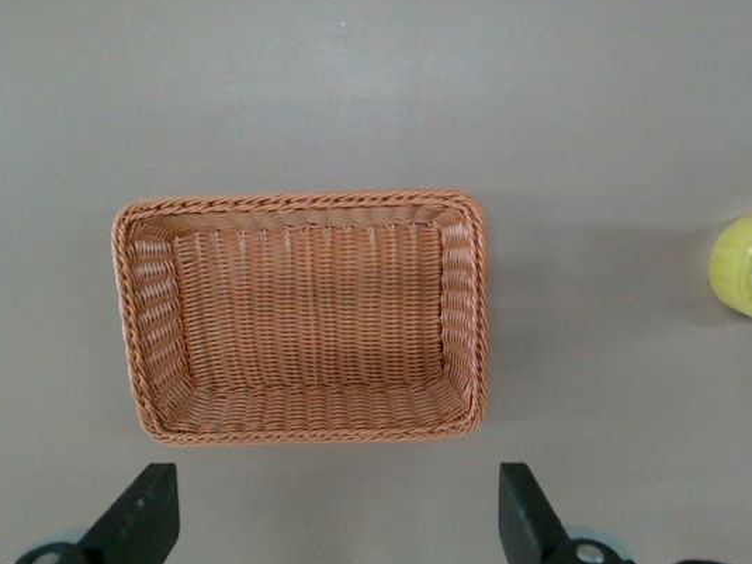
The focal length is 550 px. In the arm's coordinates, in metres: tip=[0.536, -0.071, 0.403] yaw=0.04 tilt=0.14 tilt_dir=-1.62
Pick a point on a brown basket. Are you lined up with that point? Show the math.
Brown basket: pixel (301, 318)
Where the gripper would land: (368, 243)
Gap right in the picture ≈ -0.070 m
Gap up in the picture ≈ -0.076 m
Picture right, in the arm's axes = (cos(yaw), sin(yaw)) = (cos(0.04), sin(0.04)) = (0.999, 0.040)
Picture up, in the arm's axes = (-sin(yaw), cos(yaw)) = (-0.040, 0.999)
Move = gap right × picture right + gap up × picture up = -0.070 × (0.999, 0.040) + (-0.076) × (-0.040, 0.999) = (-0.067, -0.079) m
New position = tip + move = (0.536, -0.071) + (-0.067, -0.079) = (0.469, -0.150) m
Distance to move = √((-0.067)² + (-0.079)²) = 0.104 m
Lined up (within 0.02 m)? 0.104 ≥ 0.02, so no
